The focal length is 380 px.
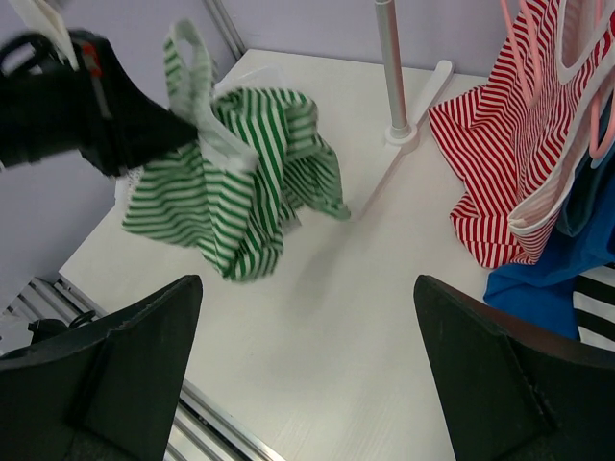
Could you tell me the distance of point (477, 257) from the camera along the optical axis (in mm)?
515

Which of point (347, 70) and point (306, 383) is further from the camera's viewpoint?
point (347, 70)

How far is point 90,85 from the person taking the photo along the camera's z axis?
25.5 cm

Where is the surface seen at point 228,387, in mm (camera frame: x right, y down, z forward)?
(-119, 219, 536)

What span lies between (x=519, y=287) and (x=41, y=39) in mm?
526

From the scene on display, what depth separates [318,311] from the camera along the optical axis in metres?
0.551

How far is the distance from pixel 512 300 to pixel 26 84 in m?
0.516

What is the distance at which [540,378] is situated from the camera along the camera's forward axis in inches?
2.71

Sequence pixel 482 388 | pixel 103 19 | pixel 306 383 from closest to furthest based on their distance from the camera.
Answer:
pixel 482 388, pixel 306 383, pixel 103 19

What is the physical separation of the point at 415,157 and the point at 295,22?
1.436 feet

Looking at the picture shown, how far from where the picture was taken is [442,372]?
4.73 inches

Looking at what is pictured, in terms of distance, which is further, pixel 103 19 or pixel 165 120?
pixel 103 19

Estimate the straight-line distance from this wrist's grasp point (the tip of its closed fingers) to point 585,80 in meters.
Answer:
0.243

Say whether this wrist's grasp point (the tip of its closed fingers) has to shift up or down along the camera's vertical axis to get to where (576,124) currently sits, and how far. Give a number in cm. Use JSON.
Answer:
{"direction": "up", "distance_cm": 9.7}

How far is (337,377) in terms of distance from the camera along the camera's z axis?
49.7cm

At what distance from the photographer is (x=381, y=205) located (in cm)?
61.1

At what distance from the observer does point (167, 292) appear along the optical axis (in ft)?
0.398

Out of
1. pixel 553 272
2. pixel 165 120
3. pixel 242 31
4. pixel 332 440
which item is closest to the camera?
pixel 165 120

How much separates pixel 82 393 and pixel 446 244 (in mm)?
528

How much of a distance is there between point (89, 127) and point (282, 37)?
2.411ft

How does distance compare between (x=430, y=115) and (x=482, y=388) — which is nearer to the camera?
(x=482, y=388)

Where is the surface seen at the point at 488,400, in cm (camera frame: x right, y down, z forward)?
(4.2, 4.0, 8.9)

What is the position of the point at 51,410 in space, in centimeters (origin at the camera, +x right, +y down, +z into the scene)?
(-4.4, 3.0, 6.4)

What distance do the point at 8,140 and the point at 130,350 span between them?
22.9cm

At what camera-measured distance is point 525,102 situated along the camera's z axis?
46.9cm

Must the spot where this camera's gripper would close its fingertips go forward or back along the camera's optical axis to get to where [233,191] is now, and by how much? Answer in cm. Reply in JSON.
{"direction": "forward", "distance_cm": 19.2}

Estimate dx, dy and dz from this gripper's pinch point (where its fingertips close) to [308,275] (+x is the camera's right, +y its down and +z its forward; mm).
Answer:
(-2, 44, 438)
